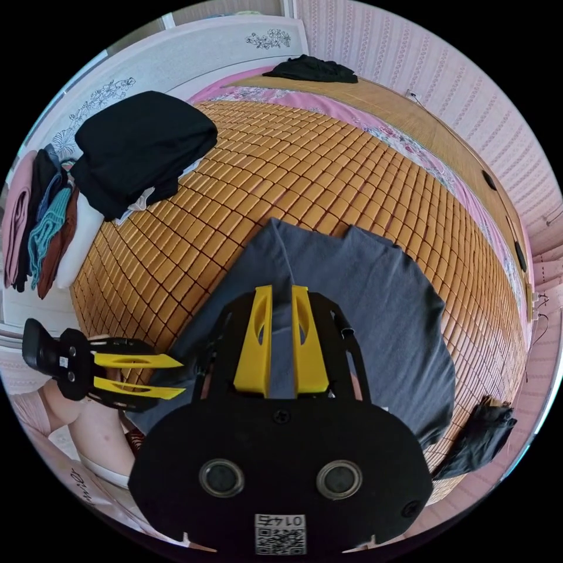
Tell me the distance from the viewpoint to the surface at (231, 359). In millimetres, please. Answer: 67 millimetres
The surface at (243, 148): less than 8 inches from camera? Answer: nope
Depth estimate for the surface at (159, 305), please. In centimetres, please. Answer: 19.3 centimetres
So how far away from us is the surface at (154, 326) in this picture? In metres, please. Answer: 0.186 metres
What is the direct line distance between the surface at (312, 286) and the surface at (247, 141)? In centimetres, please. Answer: 31.3 centimetres
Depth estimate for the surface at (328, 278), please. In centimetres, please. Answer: 19.1 centimetres
